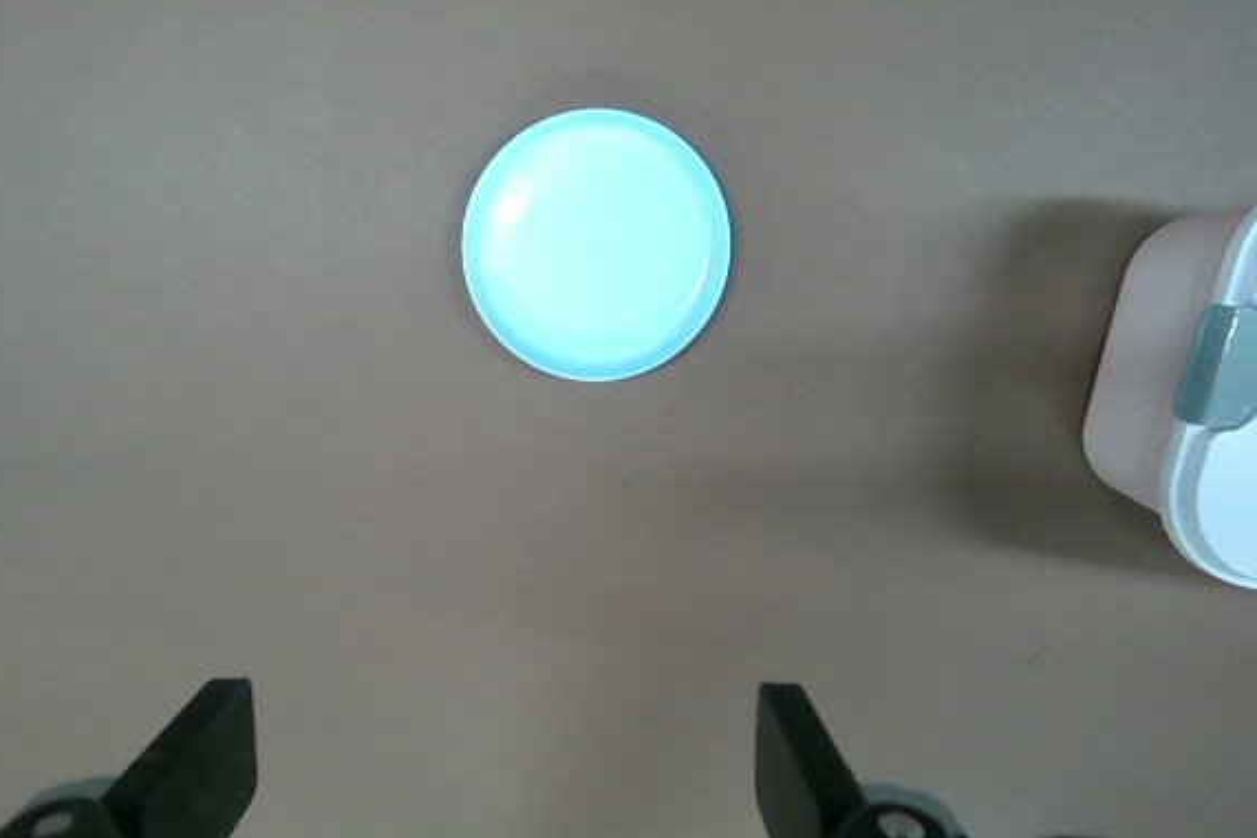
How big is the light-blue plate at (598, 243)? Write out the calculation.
Actual size ≈ 18.6 cm
Edge pixels: (596, 109), (596, 380)
Size in pixels = 380 - 109 = 271 px
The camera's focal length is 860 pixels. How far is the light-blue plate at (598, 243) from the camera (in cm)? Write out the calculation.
Distance from the camera = focal length * actual size / size in pixels = 860 * 18.6 / 271 = 59.0 cm
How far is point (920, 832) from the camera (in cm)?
10.3
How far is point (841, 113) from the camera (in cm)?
58.6
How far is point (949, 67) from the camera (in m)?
0.58
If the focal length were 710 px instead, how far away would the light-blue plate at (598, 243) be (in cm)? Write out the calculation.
Distance from the camera = focal length * actual size / size in pixels = 710 * 18.6 / 271 = 48.7 cm
